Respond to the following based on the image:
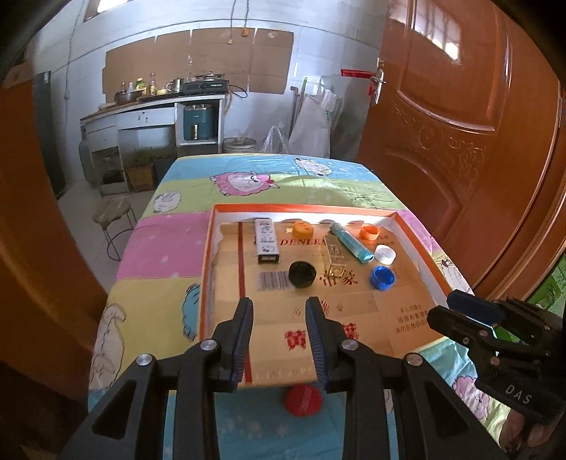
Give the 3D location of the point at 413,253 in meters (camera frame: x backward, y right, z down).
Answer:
(-0.293, 0.205, 0.009)

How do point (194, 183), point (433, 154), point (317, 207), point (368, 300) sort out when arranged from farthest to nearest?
1. point (433, 154)
2. point (194, 183)
3. point (317, 207)
4. point (368, 300)

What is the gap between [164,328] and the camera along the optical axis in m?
0.18

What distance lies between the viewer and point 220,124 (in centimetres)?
136.3

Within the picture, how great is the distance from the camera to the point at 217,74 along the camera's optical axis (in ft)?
3.71

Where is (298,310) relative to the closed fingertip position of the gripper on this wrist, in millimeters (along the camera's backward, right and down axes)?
(-81, 18, 29)

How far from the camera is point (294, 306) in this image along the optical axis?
21.4 cm

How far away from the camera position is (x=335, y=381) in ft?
0.21

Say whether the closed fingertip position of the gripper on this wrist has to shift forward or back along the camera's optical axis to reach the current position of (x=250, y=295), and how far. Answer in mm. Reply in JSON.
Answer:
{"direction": "forward", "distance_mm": 86}

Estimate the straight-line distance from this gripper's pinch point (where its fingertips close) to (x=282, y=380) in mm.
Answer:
85

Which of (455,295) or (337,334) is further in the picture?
(455,295)

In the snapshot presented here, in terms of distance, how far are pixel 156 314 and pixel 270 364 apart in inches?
4.85

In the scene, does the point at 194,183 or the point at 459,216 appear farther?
the point at 459,216

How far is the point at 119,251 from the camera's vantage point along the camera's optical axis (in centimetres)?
103.6

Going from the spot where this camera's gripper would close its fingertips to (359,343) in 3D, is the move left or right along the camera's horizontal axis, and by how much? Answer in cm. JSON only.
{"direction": "right", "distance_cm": 3.2}

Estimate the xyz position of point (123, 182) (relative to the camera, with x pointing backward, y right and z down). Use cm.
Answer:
(-141.6, -132.2, -55.0)

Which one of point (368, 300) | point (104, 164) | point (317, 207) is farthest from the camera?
point (104, 164)

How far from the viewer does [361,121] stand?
126.4 centimetres

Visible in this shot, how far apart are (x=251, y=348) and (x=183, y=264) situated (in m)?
0.13

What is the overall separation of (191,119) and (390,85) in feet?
4.35

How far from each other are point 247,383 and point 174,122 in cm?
161.7

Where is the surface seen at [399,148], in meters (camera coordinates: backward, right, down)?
(-0.702, 0.469, -0.390)

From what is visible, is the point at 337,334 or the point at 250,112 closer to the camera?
the point at 337,334

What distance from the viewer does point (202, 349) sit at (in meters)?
0.07

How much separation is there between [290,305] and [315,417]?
11.4 centimetres

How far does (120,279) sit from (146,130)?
183.7 cm

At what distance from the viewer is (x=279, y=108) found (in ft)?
5.46
